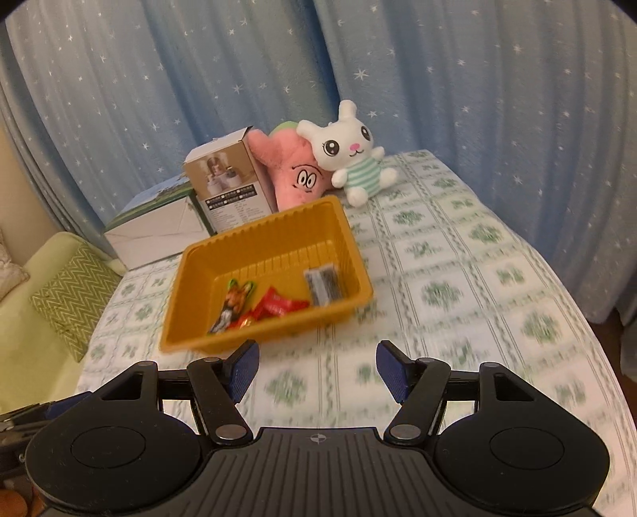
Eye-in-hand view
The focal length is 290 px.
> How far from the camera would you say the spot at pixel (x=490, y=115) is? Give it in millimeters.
~589 millimeters.
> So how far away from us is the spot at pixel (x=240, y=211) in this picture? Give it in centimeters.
~58.3 centimeters.
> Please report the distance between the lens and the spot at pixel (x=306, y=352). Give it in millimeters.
~348 millimeters.
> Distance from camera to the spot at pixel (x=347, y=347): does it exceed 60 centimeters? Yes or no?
No.
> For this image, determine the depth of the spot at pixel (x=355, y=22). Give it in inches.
~18.3 inches.
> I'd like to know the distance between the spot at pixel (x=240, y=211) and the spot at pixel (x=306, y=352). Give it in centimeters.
~35.5 centimeters.
